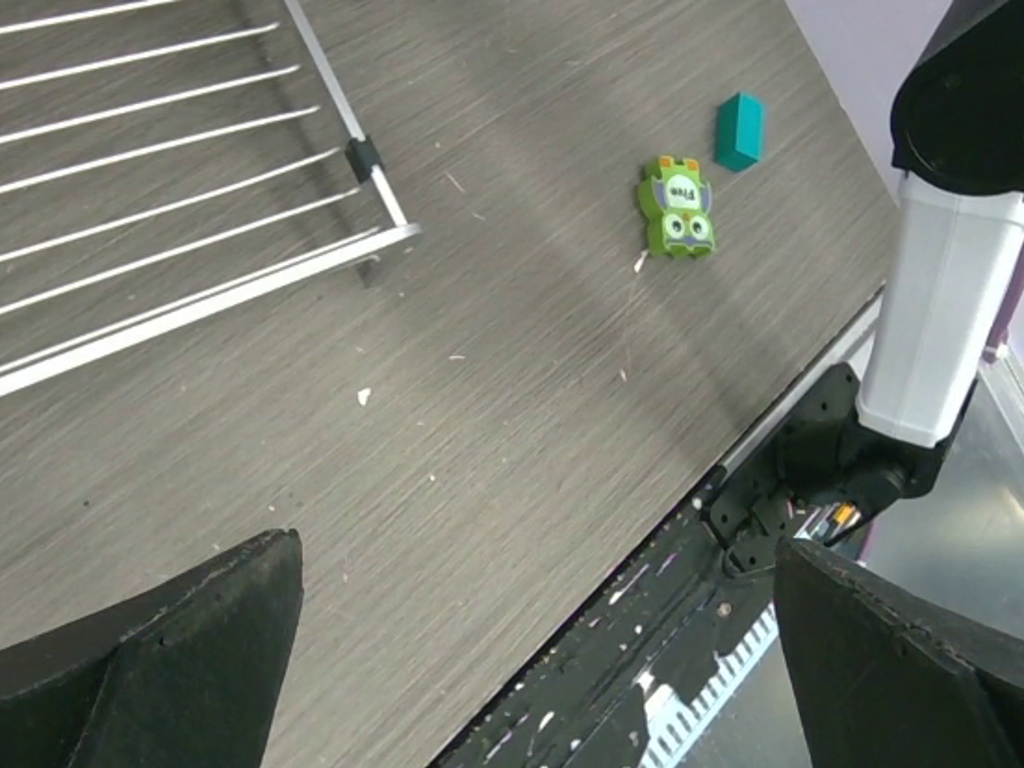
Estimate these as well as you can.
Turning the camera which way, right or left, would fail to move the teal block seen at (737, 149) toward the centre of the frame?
Left

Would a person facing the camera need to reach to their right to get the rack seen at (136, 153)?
Yes

